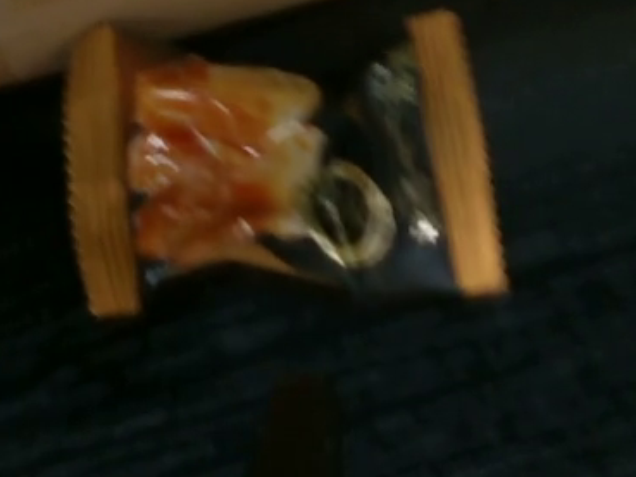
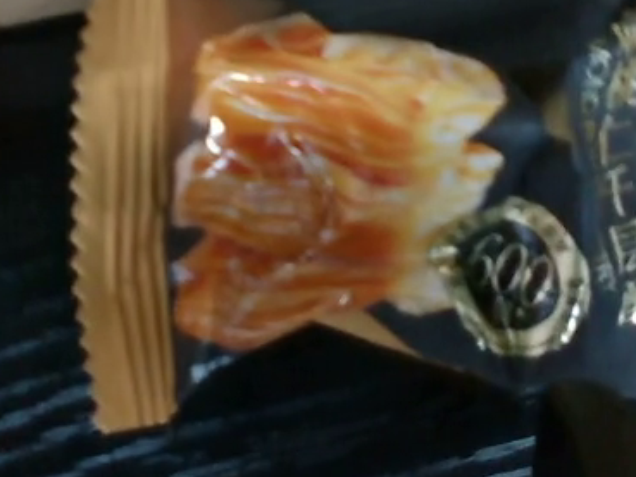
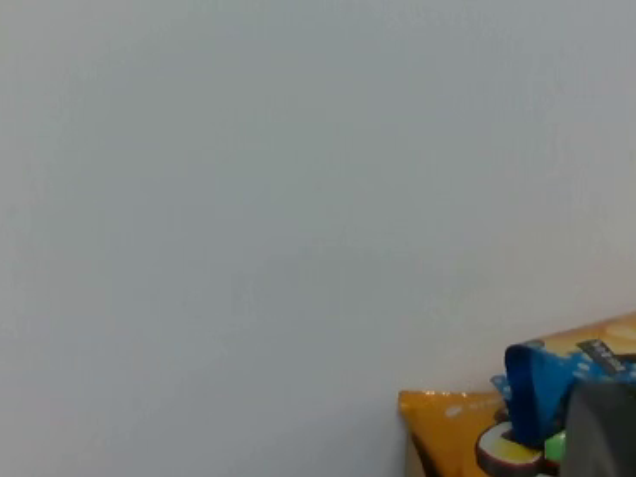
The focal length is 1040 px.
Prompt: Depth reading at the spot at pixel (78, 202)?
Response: 0.587m.

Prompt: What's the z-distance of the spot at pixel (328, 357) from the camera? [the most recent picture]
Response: 0.622m.

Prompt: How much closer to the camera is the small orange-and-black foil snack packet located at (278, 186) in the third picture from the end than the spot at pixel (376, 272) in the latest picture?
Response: 0.401m.

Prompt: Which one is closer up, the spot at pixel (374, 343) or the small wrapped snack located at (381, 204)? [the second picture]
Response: The small wrapped snack located at (381, 204).

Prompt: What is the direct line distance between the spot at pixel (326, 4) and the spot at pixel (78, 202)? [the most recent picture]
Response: 0.179m.

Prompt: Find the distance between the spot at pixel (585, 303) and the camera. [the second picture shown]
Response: 0.138m.

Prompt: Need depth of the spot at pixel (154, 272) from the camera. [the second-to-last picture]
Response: 0.127m.

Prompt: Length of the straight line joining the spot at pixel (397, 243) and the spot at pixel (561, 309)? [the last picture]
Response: 0.103m.

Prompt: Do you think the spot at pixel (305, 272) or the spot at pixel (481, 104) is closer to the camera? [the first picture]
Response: The spot at pixel (305, 272).

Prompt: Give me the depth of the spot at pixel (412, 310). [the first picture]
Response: 0.235m.

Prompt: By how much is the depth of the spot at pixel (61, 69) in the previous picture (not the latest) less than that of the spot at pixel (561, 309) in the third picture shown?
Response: 0.471m.

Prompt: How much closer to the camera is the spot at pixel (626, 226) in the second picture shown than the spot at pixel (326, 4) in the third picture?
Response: 0.425m.

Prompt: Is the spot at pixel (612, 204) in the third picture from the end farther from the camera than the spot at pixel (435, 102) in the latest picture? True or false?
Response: False.

